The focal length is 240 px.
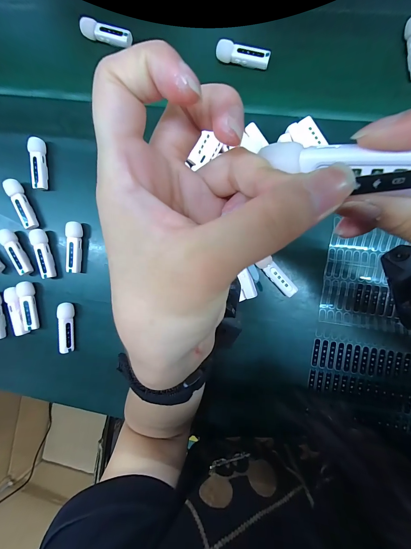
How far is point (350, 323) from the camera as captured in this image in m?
0.275

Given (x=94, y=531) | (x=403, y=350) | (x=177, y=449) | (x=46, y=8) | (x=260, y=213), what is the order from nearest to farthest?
1. (x=260, y=213)
2. (x=94, y=531)
3. (x=177, y=449)
4. (x=403, y=350)
5. (x=46, y=8)

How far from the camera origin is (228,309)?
0.536 feet

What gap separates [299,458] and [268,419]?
0.253 feet

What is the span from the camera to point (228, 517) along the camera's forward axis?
15.7 centimetres

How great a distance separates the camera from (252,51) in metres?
0.277

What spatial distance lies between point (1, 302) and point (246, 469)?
365mm

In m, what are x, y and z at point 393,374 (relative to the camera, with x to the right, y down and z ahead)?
(0.216, 0.115, 0.273)

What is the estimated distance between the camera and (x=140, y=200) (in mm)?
79

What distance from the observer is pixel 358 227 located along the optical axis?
100 mm

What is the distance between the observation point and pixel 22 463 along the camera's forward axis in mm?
634

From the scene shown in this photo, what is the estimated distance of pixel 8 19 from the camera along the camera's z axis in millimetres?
699

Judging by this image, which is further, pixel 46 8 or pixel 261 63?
pixel 46 8

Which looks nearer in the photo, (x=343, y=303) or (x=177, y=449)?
(x=177, y=449)

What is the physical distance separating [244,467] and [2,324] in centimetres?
35.1

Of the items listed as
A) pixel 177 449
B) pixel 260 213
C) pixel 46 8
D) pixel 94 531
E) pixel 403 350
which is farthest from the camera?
pixel 46 8

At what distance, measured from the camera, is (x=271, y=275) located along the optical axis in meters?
0.274

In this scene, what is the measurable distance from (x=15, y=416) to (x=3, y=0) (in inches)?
48.72

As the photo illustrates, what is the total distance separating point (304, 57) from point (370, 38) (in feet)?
0.237

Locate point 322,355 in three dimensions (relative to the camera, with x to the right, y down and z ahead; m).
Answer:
(0.140, 0.096, 0.283)

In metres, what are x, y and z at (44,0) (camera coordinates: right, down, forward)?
(-0.525, -0.889, 0.770)

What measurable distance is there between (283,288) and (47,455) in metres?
0.923

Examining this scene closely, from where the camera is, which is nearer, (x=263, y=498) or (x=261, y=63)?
(x=263, y=498)
